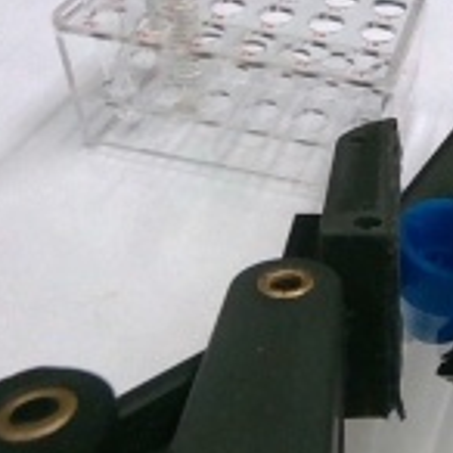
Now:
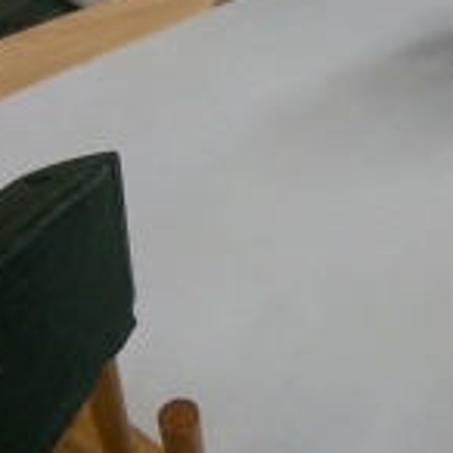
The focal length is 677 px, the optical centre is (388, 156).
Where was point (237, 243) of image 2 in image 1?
out of view
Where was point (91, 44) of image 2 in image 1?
out of view
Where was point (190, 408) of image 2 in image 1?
out of view
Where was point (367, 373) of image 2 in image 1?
out of view
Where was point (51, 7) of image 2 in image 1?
out of view
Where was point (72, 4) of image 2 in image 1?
out of view
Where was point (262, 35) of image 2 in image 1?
out of view
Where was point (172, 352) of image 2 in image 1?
out of view
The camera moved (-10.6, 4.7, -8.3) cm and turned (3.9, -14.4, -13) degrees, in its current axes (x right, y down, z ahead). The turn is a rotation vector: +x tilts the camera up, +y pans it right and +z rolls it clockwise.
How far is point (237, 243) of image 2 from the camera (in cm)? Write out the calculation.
In image 1: out of view, so can't triangulate
Depth by eye ~ 31.4 cm
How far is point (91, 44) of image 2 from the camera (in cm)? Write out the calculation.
In image 1: out of view, so can't triangulate
Depth by eye ~ 47.6 cm
